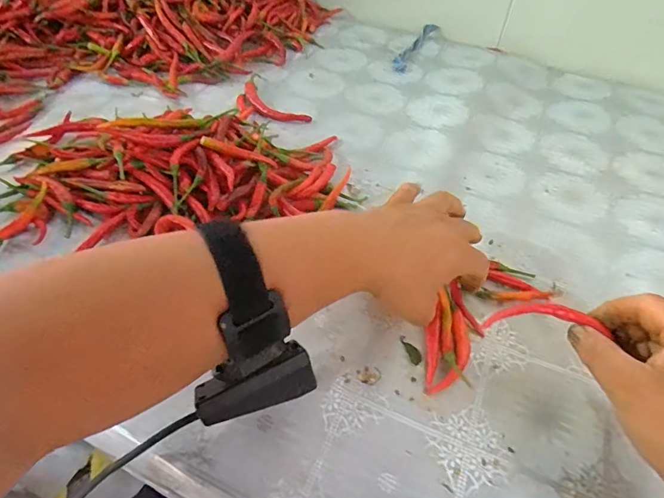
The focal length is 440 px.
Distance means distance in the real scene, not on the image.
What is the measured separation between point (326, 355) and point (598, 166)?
0.389 m

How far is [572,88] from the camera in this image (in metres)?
0.603

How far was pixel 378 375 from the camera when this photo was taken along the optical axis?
1.031 feet

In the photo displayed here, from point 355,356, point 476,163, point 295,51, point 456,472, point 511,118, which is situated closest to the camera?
point 456,472

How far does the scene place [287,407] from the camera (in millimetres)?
293

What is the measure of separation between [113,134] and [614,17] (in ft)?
2.511

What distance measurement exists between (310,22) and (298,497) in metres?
0.675

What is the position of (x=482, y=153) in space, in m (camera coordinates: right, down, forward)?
(0.171, -0.108, 0.495)

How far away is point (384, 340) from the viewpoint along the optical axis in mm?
334

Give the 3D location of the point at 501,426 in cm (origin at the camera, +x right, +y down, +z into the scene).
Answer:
(11.5, 12.0, 29.5)

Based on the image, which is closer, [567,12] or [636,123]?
[636,123]

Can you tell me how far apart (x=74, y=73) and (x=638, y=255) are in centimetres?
69.0

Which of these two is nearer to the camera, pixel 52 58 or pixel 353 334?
pixel 353 334

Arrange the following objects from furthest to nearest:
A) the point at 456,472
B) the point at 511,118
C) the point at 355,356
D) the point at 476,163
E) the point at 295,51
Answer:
the point at 295,51 → the point at 511,118 → the point at 476,163 → the point at 355,356 → the point at 456,472

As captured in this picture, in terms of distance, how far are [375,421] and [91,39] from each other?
0.630m

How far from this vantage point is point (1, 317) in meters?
0.184

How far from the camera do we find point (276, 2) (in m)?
0.692

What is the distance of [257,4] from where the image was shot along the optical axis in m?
0.665

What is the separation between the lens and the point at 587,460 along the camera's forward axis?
11.11 inches

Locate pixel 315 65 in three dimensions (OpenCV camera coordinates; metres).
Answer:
(-0.023, -0.262, 0.621)

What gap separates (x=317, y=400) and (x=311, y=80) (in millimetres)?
445

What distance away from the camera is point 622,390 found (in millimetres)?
239

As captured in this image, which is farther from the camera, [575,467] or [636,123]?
[636,123]
